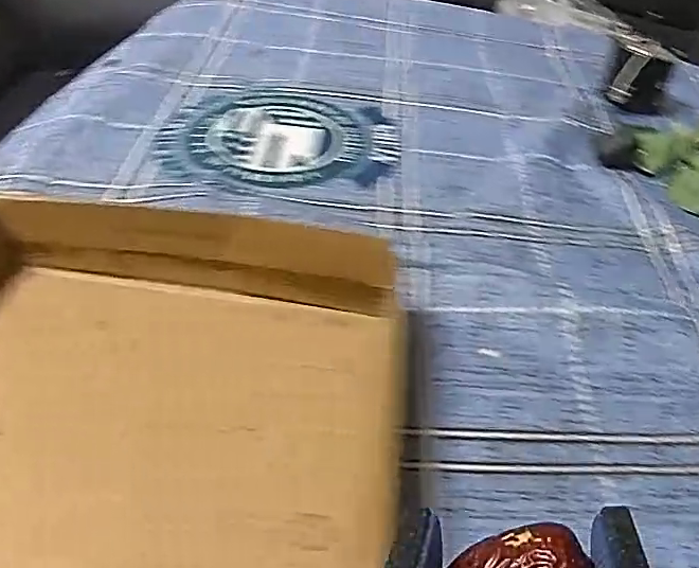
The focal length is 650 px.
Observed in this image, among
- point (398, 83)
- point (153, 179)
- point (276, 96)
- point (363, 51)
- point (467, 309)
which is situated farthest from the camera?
point (363, 51)

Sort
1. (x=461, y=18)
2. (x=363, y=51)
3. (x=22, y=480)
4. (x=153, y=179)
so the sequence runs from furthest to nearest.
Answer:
(x=461, y=18) → (x=363, y=51) → (x=153, y=179) → (x=22, y=480)

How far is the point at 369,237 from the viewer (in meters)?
0.268

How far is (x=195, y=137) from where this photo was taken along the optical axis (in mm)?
402

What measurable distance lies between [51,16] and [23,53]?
10.5 cm

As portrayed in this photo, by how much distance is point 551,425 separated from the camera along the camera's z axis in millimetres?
250

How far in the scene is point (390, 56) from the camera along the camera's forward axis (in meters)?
0.530

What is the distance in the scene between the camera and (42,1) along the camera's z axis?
51.20 inches

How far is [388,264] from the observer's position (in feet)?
0.890

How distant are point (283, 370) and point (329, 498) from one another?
0.062 m

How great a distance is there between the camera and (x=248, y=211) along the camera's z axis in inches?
13.48

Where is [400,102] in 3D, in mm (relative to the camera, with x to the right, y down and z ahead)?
(33, -132, 463)

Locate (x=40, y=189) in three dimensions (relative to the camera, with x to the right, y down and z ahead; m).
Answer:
(-0.181, -0.057, 0.345)

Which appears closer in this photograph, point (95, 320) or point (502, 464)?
point (502, 464)

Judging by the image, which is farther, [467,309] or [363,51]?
[363,51]

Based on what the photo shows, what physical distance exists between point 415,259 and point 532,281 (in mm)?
59

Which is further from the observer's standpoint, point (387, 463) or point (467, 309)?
point (467, 309)

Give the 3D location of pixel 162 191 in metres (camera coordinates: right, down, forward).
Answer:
(-0.106, -0.052, 0.354)

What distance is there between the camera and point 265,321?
0.282 m

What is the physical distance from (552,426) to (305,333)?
0.111m

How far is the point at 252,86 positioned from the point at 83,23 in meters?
1.088

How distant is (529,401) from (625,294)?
0.098 m

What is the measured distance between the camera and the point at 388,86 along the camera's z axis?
0.482 metres
